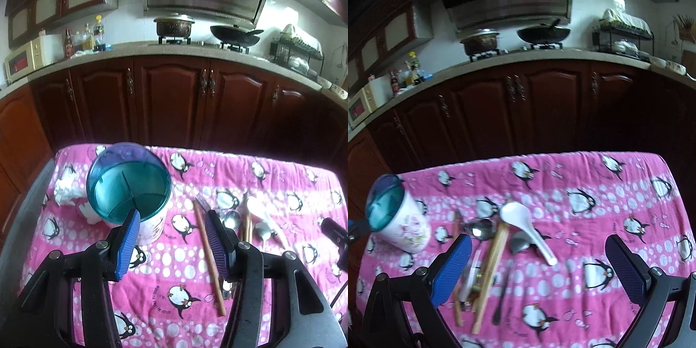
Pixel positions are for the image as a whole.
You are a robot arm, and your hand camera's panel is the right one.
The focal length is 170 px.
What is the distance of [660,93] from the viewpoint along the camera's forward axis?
579mm

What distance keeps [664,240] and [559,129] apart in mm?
839

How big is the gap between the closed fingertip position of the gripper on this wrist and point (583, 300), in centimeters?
15.7

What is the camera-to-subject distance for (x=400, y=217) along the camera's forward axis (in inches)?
8.83

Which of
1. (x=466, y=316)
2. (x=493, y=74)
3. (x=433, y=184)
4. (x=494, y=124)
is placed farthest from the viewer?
(x=494, y=124)

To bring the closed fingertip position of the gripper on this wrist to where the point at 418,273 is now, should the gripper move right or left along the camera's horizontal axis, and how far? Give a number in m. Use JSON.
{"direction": "left", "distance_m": 0.066}

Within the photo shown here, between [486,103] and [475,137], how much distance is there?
23.1 centimetres

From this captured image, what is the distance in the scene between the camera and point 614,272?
191mm

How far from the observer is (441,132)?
943 mm

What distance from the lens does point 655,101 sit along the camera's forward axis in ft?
2.086

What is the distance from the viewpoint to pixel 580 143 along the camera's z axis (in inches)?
39.18

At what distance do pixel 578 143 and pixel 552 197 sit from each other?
0.782 m

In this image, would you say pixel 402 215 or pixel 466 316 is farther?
pixel 402 215

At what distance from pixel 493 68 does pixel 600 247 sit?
86.0 centimetres

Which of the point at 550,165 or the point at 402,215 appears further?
the point at 550,165

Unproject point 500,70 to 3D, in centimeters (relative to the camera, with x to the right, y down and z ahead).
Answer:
(-12.0, -52.8, 71.7)

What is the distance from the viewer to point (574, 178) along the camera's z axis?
1.041 feet

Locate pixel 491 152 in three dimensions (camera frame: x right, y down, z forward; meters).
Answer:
(-0.195, -0.138, 1.060)

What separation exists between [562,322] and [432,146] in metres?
1.157

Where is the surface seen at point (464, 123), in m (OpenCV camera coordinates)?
(-0.348, -0.307, 0.915)

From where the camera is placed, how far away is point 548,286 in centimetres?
20.1

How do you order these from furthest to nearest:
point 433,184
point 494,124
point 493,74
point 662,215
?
point 494,124 > point 493,74 > point 433,184 > point 662,215

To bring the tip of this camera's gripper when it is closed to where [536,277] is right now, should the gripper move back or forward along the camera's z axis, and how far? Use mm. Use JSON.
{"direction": "forward", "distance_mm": 92}

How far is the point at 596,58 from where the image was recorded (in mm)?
625

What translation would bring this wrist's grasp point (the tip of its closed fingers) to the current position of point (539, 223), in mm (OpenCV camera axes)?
(20, 40, 165)

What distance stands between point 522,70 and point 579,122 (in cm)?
44.4

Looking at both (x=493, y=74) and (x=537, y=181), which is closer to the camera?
(x=537, y=181)
